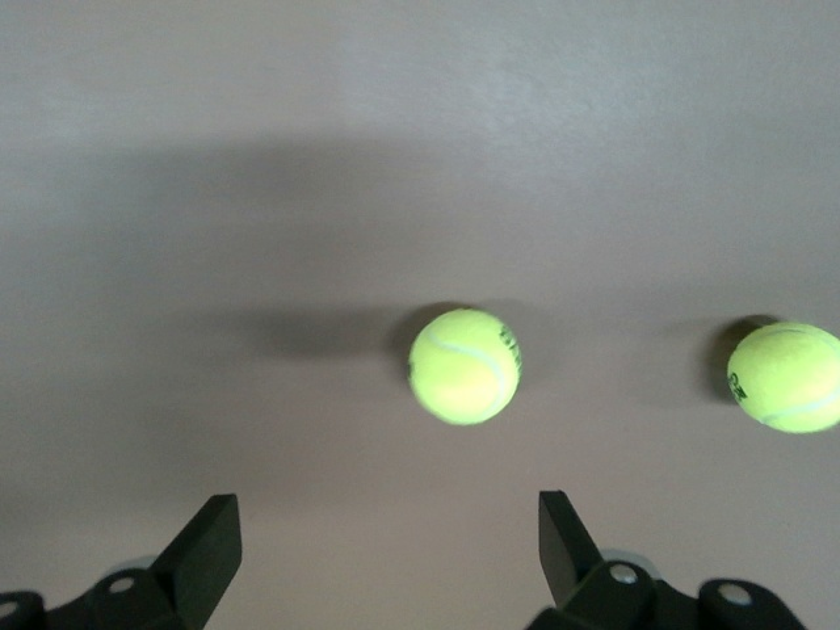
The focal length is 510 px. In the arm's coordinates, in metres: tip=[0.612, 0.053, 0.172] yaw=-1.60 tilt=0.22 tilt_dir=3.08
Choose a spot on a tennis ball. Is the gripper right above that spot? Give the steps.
Tennis ball: at (465, 360)
Spot straight below the gripper: (405, 321)
Offset right in the picture ≈ 0.034 m
Offset up in the picture ≈ -0.003 m
Picture right, in the arm's axes = (cos(yaw), sin(yaw)) = (cos(-1.60), sin(-1.60)) = (-0.029, -1.000)
Picture up, in the arm's axes = (-sin(yaw), cos(yaw)) = (1.000, -0.029)
Move = offset right × picture right + offset up × picture up = 0.034 × (-0.029, -1.000) + (-0.003) × (1.000, -0.029) = (-0.004, -0.034) m
Goal = tip + move = (0.612, 0.053) + (-0.004, -0.034) = (0.608, 0.019) m
Distance to move = √((-0.004)² + (-0.034)²) = 0.034 m
Lined up (within 0.02 m)? 0.034 ≥ 0.02, so no
